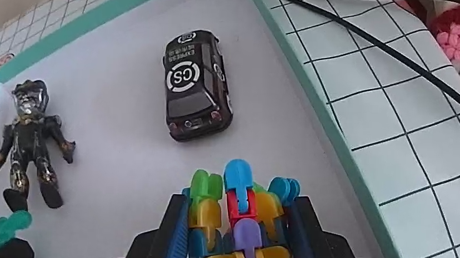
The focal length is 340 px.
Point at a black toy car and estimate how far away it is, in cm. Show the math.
Location: (197, 100)
Edge pixels: (165, 89), (225, 79)
Span in the image = √((225 − 165)² + (89 − 79)²) = 61 px
Actual span ≈ 3.2 cm
Depth = focal length × actual span / span in the image = 340 × 3.2 / 61 = 17.8 cm
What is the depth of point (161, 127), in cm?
19.8
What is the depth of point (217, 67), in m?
0.188
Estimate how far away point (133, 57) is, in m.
0.241
